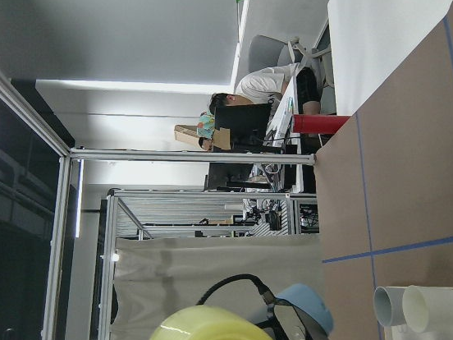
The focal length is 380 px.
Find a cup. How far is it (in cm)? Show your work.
Pixel: (431, 308)
Opposite edges: (436, 287), (436, 329)
Size in pixels = 329 - 287 = 42 px
Physical size: about 6.7 cm
Depth = focal length * physical size / size in pixels = 380 * 6.7 / 42 = 60.6 cm
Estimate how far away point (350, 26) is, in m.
1.37
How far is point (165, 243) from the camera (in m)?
1.90
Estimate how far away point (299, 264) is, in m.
1.91
